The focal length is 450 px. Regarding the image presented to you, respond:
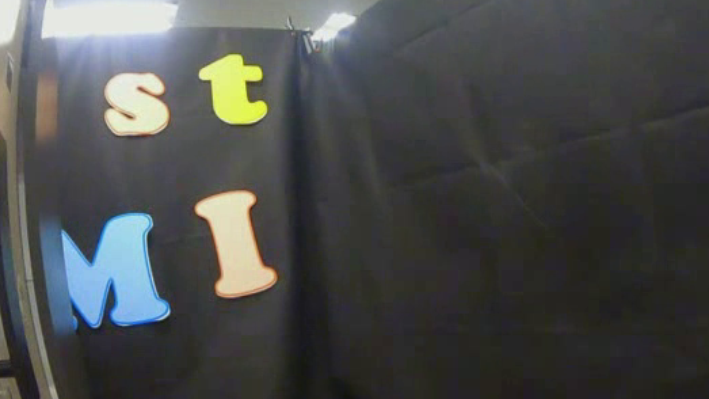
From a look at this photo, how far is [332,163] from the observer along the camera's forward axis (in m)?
1.16

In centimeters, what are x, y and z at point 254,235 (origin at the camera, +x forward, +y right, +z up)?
(107.3, -25.4, -10.4)

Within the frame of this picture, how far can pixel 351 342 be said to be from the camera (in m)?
1.02

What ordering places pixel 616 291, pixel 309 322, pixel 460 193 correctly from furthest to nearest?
pixel 309 322
pixel 460 193
pixel 616 291

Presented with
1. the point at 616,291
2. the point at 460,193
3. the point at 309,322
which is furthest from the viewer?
the point at 309,322

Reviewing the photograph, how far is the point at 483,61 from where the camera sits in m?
0.84

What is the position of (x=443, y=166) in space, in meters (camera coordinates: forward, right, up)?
(0.913, 0.194, 0.081)

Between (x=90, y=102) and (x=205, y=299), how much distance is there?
67.3 cm

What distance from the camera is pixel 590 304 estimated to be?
650 mm

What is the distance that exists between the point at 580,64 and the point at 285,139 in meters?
0.82

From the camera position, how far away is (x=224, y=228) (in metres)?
1.04

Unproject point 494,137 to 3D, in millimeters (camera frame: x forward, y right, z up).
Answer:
(824, 281, 139)

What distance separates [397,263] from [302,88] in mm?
688

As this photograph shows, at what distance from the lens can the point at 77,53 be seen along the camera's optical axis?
3.241ft

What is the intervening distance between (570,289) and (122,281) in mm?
943

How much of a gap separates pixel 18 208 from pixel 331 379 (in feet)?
2.98

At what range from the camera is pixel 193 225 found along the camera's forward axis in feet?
3.31

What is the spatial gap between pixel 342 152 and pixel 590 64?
2.256ft

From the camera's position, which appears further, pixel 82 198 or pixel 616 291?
pixel 82 198

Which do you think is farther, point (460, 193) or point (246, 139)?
point (246, 139)

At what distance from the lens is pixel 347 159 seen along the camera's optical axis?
1133mm

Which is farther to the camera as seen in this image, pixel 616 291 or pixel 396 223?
pixel 396 223

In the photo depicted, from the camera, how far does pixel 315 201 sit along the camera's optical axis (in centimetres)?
115.0
